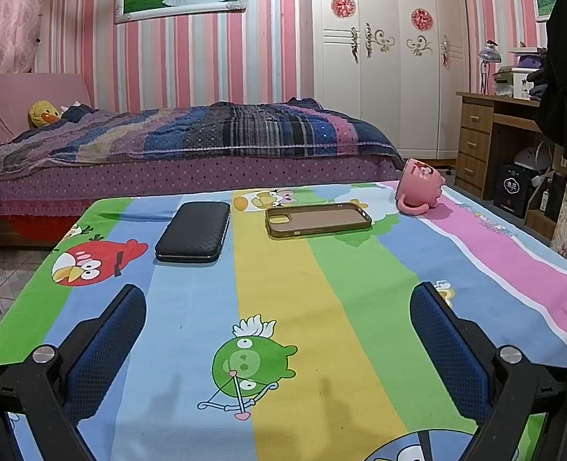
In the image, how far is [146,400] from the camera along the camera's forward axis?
0.197m

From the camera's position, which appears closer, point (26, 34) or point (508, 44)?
point (26, 34)

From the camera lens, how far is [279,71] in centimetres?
289.5

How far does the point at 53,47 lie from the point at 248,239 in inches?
121.68

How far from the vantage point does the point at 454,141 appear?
2.734 metres

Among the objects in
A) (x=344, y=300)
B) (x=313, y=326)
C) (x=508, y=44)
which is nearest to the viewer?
(x=313, y=326)

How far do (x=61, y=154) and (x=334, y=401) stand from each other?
1436 millimetres

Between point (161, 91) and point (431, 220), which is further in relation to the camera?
point (161, 91)

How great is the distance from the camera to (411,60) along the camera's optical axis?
2.399 meters

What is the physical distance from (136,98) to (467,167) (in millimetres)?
3078

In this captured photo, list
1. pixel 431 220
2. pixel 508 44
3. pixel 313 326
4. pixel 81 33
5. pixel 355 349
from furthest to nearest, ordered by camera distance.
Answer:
pixel 81 33 → pixel 508 44 → pixel 431 220 → pixel 313 326 → pixel 355 349

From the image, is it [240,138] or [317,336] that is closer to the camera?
[317,336]

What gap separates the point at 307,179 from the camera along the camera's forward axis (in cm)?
124.5

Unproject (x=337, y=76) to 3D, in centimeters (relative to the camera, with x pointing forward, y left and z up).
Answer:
(239.9, -44.8, 124.6)

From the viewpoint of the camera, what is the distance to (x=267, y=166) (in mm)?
1209

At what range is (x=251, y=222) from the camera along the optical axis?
479mm

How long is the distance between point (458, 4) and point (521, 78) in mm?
1201

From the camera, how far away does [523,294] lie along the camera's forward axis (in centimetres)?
28.6

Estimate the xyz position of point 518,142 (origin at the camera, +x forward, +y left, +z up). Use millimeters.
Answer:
(1807, -1692, 576)

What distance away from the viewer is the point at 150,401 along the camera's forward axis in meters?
0.198

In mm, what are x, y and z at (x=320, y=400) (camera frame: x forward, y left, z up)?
(206, -26, -121)

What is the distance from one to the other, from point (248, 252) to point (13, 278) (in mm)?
1404

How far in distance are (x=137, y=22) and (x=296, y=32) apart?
1.618 m
